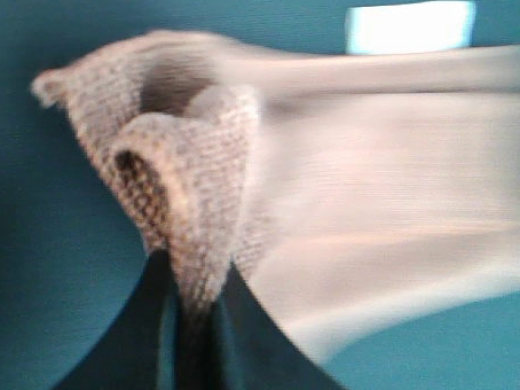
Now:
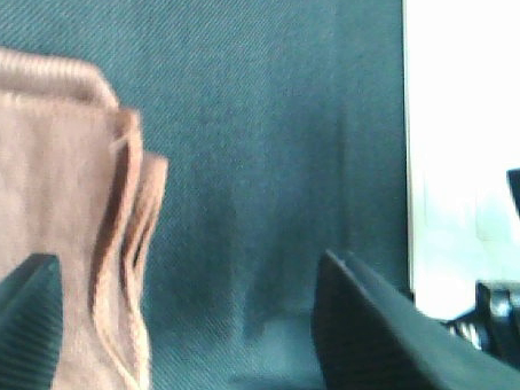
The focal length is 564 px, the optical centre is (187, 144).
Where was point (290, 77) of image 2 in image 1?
out of view
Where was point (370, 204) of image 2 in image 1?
out of view
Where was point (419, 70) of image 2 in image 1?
out of view
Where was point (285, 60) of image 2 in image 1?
out of view
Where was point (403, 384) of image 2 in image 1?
on the gripper
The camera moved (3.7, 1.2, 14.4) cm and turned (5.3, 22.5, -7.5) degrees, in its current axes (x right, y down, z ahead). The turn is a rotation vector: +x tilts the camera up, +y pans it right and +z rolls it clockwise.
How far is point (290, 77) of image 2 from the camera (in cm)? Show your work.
Match in image 1: out of view, so can't triangulate
Depth by eye ≈ 30.5 cm
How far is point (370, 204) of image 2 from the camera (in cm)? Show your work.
Match in image 1: out of view, so can't triangulate
Depth by eye ≈ 36.0 cm
